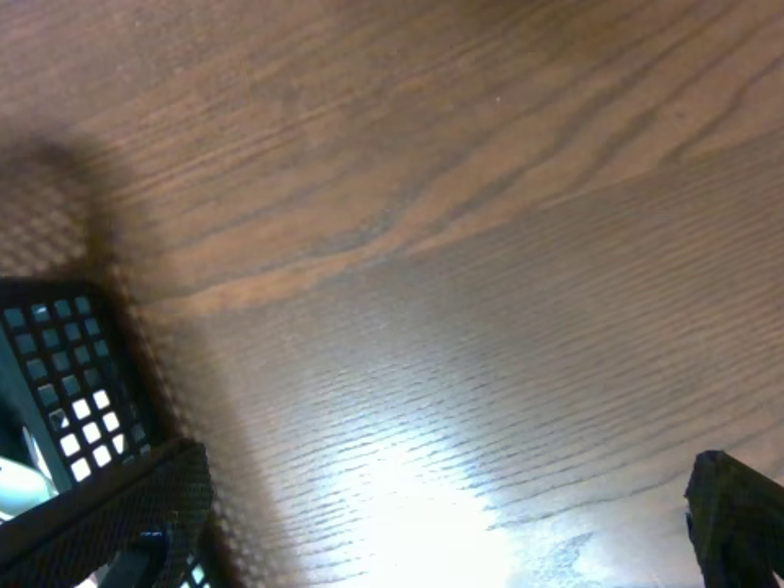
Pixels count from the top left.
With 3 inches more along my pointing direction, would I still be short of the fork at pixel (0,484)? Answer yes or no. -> yes
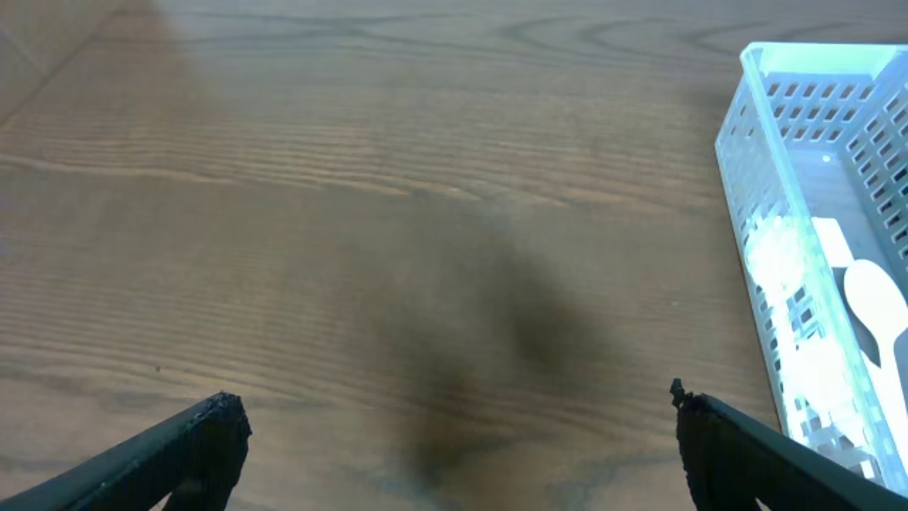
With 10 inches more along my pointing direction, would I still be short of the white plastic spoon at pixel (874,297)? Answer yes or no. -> no
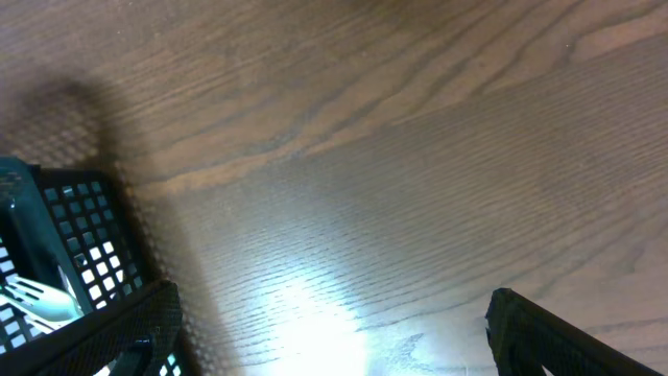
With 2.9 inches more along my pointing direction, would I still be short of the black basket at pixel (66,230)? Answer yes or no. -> yes
